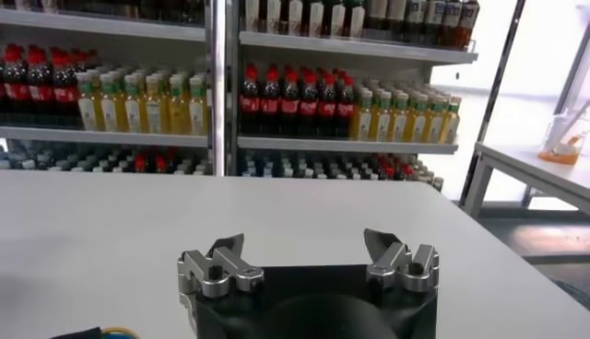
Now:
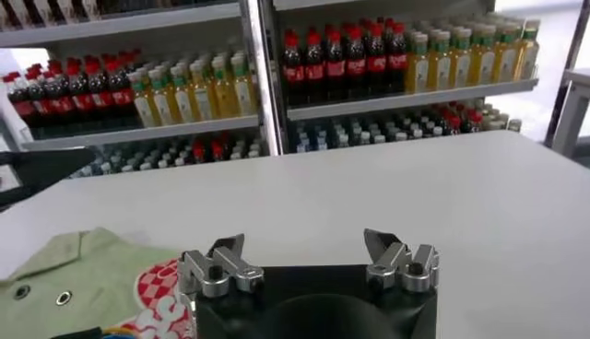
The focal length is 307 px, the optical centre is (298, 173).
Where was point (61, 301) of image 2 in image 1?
out of view
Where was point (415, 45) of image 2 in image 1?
[361, 99]
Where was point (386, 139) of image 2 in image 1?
[328, 178]
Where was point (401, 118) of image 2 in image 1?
[344, 161]
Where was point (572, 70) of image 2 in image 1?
[482, 143]
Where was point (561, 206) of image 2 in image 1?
[453, 249]
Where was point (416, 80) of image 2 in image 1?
[359, 129]
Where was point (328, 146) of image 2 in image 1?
[274, 177]
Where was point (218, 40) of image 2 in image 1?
[180, 59]
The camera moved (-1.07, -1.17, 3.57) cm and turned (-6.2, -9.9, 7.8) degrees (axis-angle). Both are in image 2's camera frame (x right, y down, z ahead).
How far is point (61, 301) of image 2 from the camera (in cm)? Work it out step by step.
Match in image 1: out of view, so can't triangulate
Depth ≈ 32.6 cm
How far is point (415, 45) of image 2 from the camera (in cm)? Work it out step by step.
Match in image 1: (361, 99)
Lens distortion: small
With the camera's turn undone = (361, 99) rotated by (6.2, 9.9, -7.8) degrees = (408, 45)
Disparity in x = 408 − 415 = -7 px, too small to triangulate
Depth ≈ 102.0 cm
